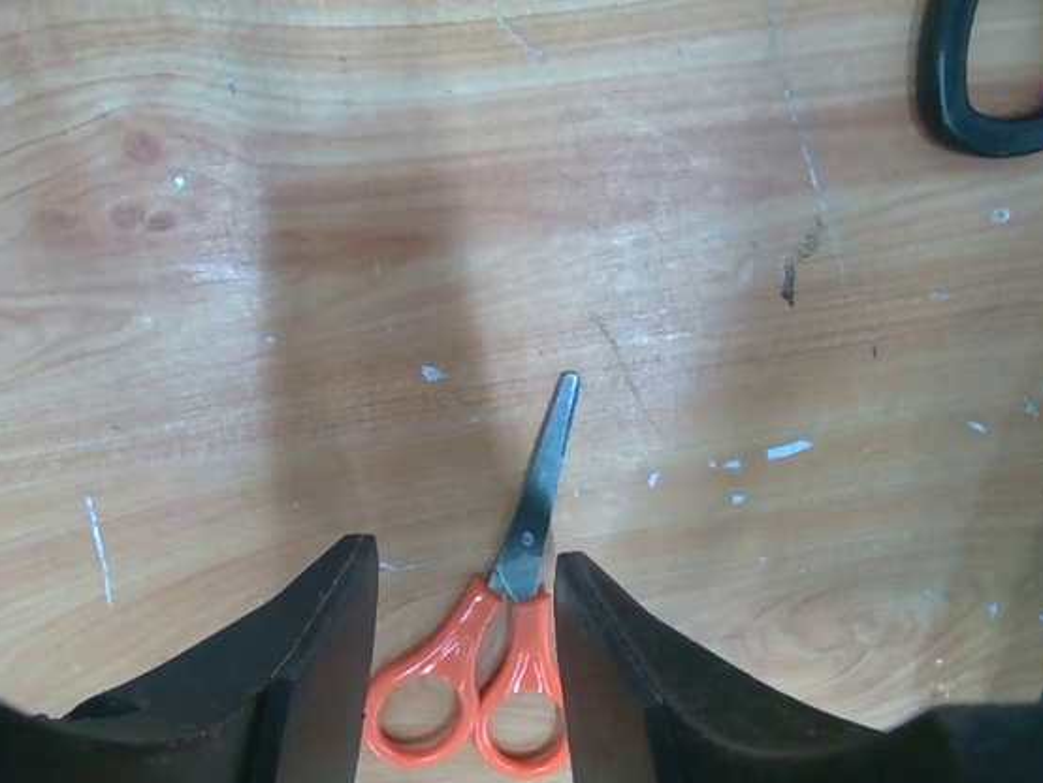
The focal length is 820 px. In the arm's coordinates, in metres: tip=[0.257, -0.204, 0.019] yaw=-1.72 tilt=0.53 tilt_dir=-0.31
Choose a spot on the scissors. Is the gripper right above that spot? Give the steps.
Scissors: pixel (509, 591)
Where the gripper would land: (458, 540)
Error right in the image ~ 0.010 m
Error up in the image ~ -0.011 m
Image right, in the arm's axes = (cos(yaw), sin(yaw)) = (cos(-1.72), sin(-1.72)) = (-0.149, -0.989)
Image up, in the arm's axes = (-sin(yaw), cos(yaw)) = (0.989, -0.149)
Move = error right * image right + error up * image up = 0.010 * (-0.149, -0.989) + (-0.011) * (0.989, -0.149) = (-0.012, -0.008) m
Target = tip + move = (0.257, -0.204) + (-0.012, -0.008) = (0.245, -0.212) m
Distance to move = sqrt((-0.012)**2 + (-0.008)**2) = 0.014 m
Lined up (within 0.02 m)? 0.014 < 0.02, so yes
